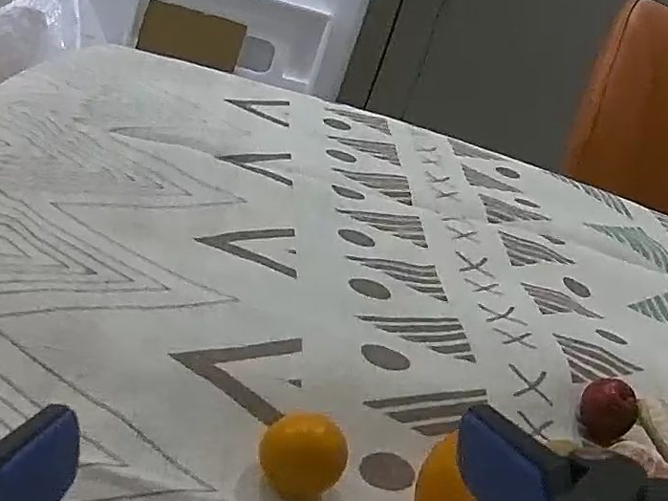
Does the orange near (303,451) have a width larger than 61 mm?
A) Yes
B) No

B

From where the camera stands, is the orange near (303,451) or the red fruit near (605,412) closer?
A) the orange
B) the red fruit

A

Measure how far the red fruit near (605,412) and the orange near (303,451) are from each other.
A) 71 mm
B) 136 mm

B

